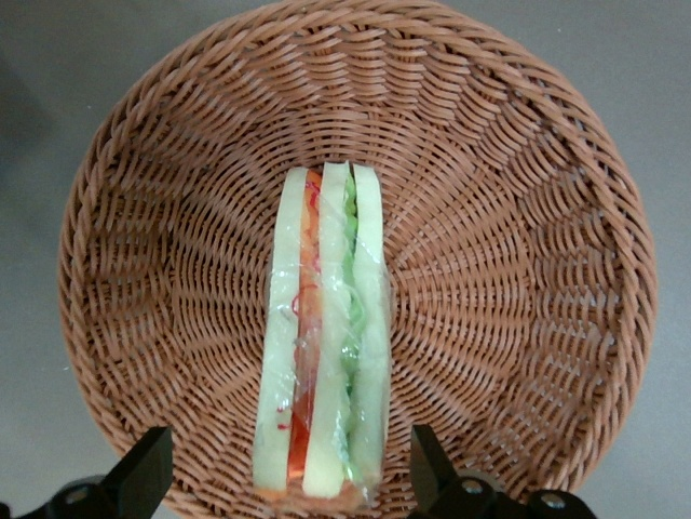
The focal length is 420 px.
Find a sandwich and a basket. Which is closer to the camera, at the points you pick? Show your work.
Sandwich: pixel (324, 346), depth ≈ 15.9 cm
Basket: pixel (518, 270), depth ≈ 23.5 cm
Depths: 15.9 < 23.5
Closer to the camera: sandwich
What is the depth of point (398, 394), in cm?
25.4
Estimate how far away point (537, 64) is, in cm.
17.9
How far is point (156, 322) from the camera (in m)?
0.254
